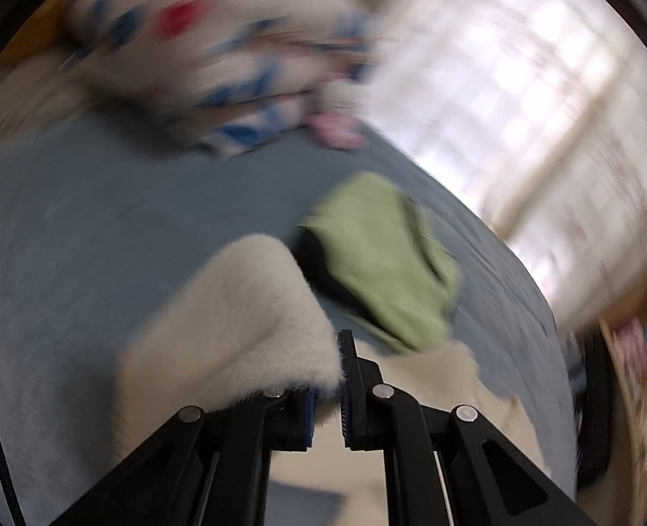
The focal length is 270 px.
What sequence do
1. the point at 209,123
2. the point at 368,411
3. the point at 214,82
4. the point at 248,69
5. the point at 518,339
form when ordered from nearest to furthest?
the point at 368,411, the point at 214,82, the point at 248,69, the point at 209,123, the point at 518,339

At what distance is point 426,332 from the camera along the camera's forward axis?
329 millimetres

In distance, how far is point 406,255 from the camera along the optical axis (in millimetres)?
424

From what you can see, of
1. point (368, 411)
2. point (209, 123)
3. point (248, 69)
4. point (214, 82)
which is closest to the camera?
point (368, 411)

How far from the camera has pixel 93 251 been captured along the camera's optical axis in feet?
0.66

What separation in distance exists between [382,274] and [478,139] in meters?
0.96

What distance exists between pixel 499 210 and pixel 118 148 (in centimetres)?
132.5

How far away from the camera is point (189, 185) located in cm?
33.5

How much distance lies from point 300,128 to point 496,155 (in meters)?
0.86

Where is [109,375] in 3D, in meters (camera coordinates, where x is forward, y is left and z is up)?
(0.152, 0.171, -0.088)

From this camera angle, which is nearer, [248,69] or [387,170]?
[248,69]

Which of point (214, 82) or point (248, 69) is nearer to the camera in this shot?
point (214, 82)

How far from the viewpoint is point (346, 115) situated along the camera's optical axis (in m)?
0.61

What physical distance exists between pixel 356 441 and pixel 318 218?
0.30m

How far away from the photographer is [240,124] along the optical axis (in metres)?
0.41

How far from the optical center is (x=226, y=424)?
0.06 metres

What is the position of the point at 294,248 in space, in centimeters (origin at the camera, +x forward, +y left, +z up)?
(30.9, 3.3, 1.7)

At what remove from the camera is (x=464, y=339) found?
1.441 feet

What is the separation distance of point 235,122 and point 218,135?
0.125 ft

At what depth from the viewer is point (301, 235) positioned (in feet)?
1.04

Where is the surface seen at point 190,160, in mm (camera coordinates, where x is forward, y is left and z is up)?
(367, 207, 162)

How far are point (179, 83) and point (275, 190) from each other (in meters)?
0.23

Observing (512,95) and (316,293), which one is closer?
(316,293)
